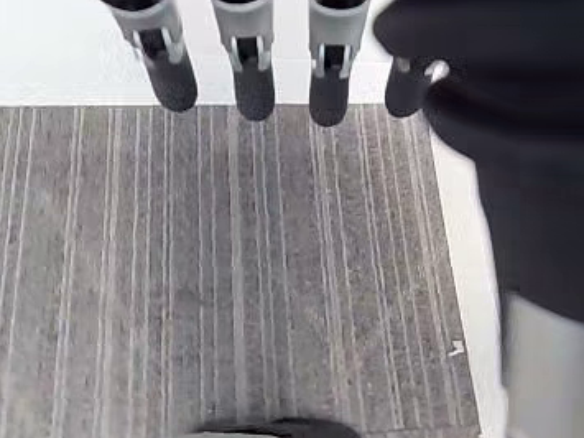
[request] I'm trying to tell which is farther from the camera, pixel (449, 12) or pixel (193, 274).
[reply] pixel (193, 274)
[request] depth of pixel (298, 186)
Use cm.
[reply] 69.5 centimeters
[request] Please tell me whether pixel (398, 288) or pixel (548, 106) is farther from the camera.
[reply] pixel (398, 288)
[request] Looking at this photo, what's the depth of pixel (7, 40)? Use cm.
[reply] 60.8 centimeters
